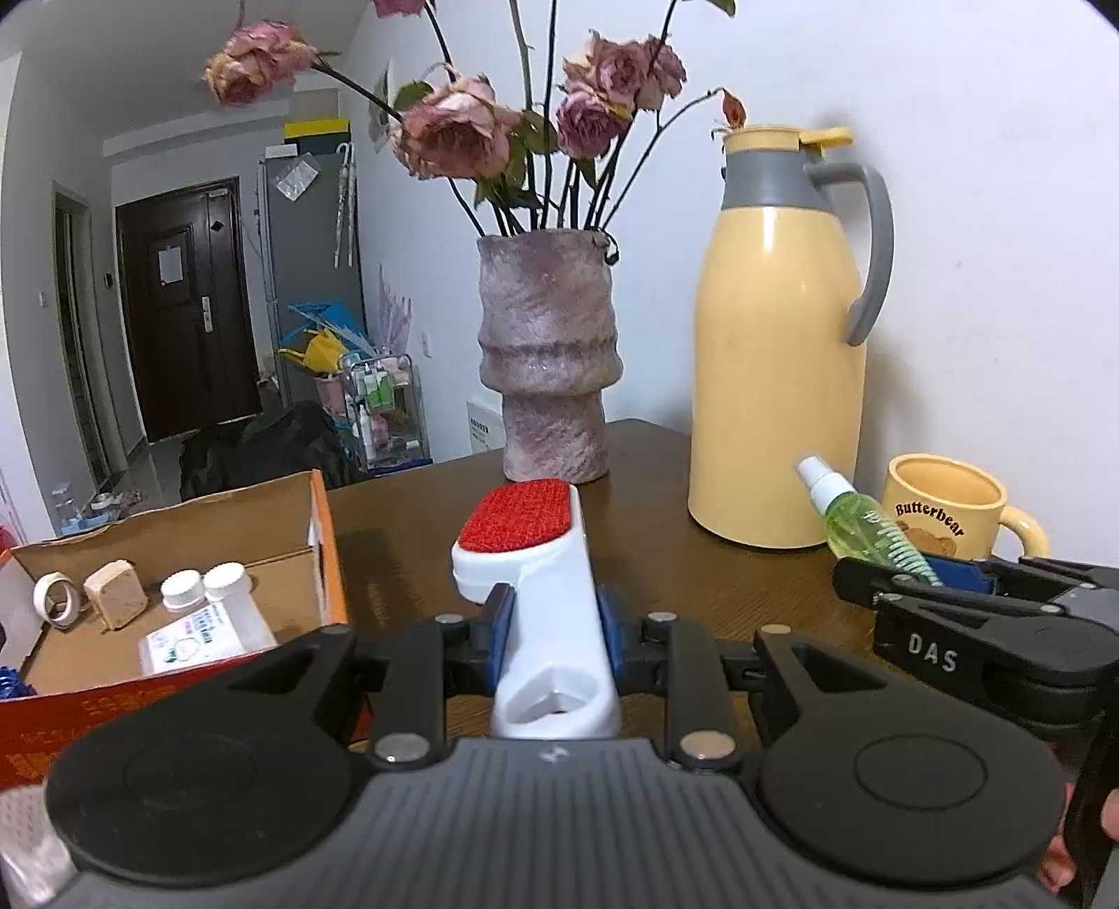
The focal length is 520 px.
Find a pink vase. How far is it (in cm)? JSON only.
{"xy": [550, 333], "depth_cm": 44.1}
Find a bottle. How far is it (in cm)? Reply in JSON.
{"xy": [857, 528], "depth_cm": 20.7}
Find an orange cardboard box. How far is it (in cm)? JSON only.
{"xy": [297, 604], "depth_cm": 33.8}
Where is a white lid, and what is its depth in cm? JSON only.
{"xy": [184, 591], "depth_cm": 31.9}
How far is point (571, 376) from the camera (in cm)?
45.5
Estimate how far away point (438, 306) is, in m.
1.610
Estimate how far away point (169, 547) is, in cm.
34.3
